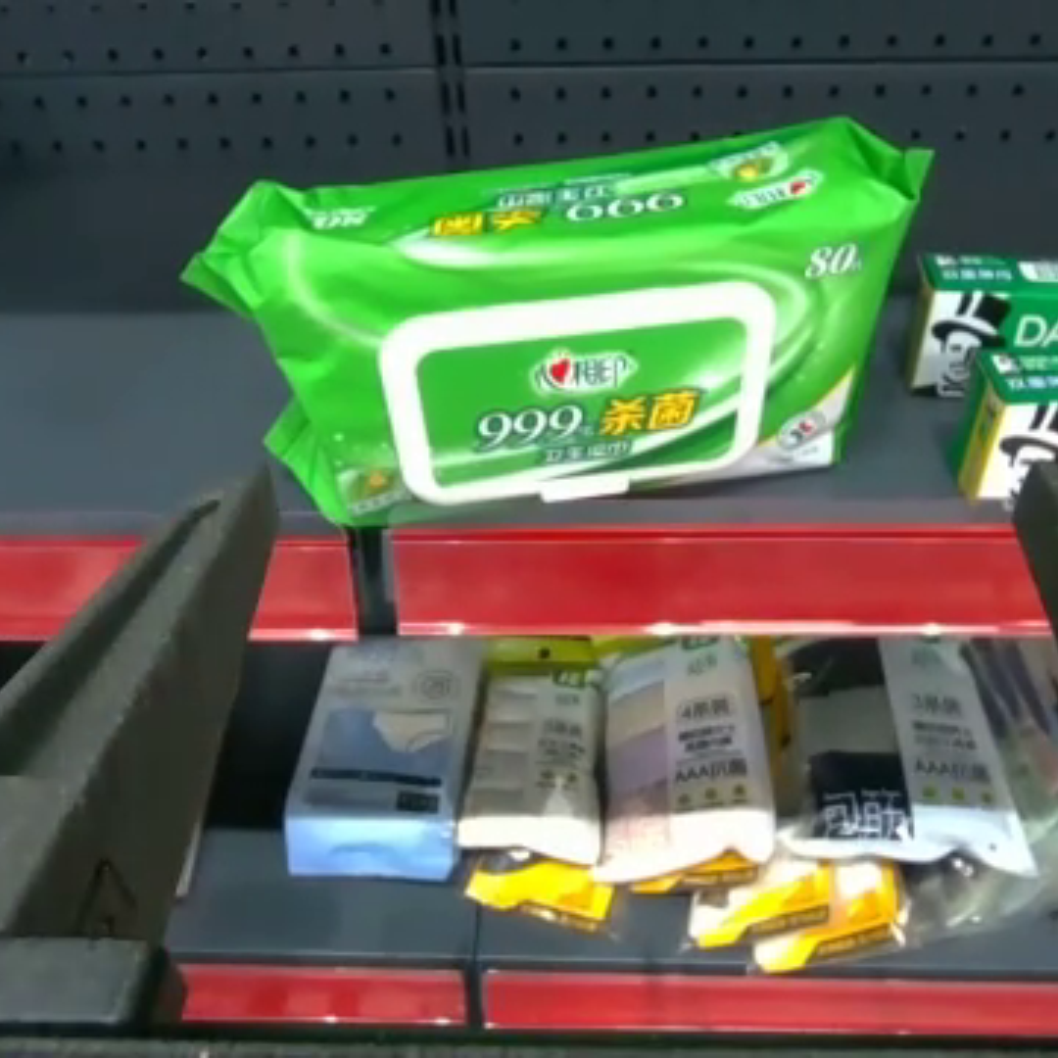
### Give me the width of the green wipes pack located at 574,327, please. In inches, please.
Just about 4.3in.

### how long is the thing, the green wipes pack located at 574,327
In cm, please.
Somewhere around 18.8cm.

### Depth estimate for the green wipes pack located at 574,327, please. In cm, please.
It's about 29.2cm away.

